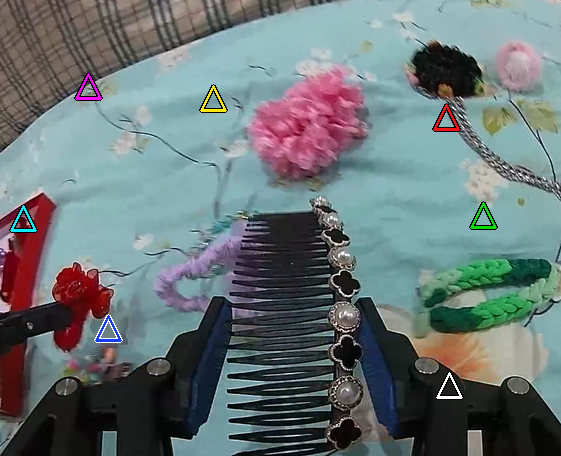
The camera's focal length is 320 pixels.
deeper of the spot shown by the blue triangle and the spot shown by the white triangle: The spot shown by the blue triangle.
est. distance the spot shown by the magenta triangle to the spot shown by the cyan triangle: 0.235 m.
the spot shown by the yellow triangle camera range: 0.333 m.
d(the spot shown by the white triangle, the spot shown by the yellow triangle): 0.343 m.
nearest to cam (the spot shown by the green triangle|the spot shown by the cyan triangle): The spot shown by the green triangle.
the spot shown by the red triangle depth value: 0.218 m.
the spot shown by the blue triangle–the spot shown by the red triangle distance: 0.328 m.
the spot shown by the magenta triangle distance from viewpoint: 0.430 m.
